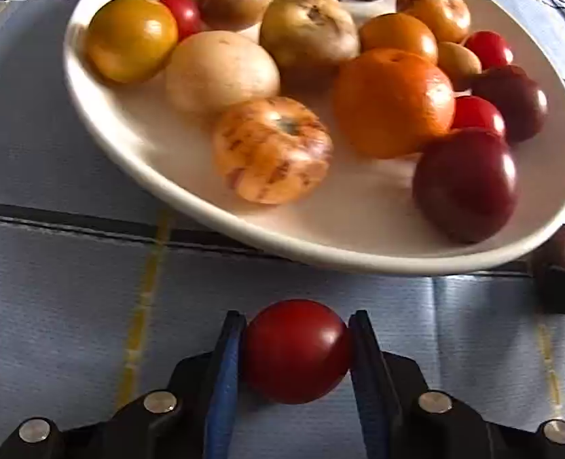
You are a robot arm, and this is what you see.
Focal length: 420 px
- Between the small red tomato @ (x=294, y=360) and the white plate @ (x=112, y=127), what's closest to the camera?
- The small red tomato
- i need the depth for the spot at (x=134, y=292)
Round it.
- About 5 in
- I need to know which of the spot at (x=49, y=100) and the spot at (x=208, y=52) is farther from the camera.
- The spot at (x=49, y=100)
